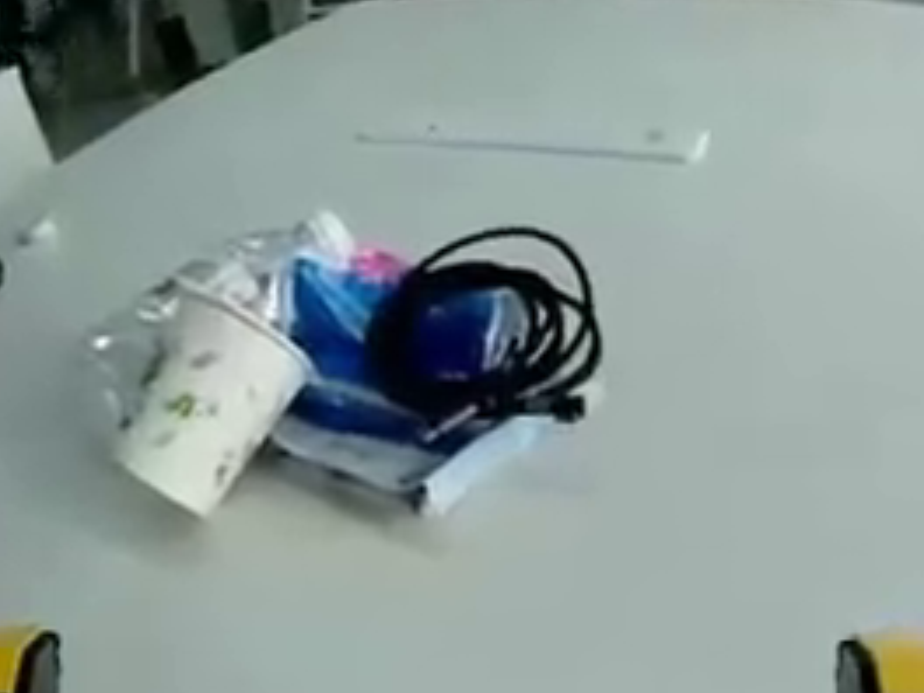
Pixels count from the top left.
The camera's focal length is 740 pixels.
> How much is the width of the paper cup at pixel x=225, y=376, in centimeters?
5.3 cm.
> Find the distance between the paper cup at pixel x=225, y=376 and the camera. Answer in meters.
0.292 m.
